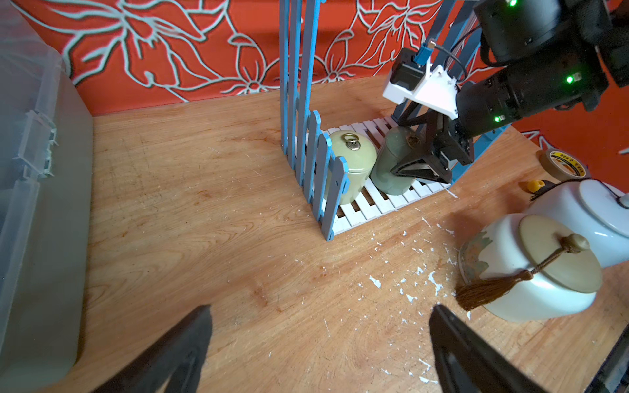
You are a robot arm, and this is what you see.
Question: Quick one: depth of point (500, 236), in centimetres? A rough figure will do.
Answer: 30cm

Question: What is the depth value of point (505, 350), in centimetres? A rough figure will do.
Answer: 30cm

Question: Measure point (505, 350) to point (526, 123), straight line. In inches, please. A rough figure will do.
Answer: 26in

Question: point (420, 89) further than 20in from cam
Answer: no

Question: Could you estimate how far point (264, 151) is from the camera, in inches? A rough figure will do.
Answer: 17in

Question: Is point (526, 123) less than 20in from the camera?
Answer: no

